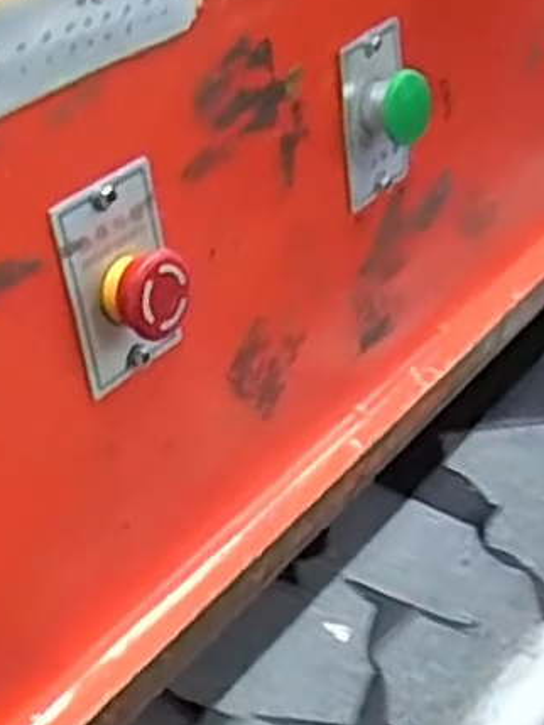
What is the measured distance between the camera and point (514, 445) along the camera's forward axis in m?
0.768

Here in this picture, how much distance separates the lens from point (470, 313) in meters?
0.787

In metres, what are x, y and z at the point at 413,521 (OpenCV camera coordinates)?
(0.086, 0.097, 0.711)

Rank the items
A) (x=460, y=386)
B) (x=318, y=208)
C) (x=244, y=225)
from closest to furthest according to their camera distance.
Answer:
(x=244, y=225)
(x=318, y=208)
(x=460, y=386)

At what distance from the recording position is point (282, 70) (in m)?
0.558

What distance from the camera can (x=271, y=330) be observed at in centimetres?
59.8

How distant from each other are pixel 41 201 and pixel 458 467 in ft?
1.287

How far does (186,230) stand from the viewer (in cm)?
52.2

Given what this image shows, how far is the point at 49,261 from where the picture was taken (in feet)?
1.513

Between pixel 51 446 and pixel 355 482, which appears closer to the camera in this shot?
pixel 51 446

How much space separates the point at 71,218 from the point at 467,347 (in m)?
0.354

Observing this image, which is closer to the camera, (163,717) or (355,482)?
(163,717)

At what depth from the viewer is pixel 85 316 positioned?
484mm

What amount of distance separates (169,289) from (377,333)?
0.239 meters

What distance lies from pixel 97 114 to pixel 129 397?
12.8cm

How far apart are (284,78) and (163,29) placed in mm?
91

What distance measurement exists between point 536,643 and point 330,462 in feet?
0.478

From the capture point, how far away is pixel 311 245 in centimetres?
62.1

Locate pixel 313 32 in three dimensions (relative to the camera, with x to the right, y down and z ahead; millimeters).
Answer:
(19, -160, 572)

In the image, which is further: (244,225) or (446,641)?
(446,641)

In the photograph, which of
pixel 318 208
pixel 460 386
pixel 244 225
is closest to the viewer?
pixel 244 225

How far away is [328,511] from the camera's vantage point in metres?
0.633

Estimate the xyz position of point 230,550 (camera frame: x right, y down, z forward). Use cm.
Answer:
(-2.2, 9.7, 59.0)
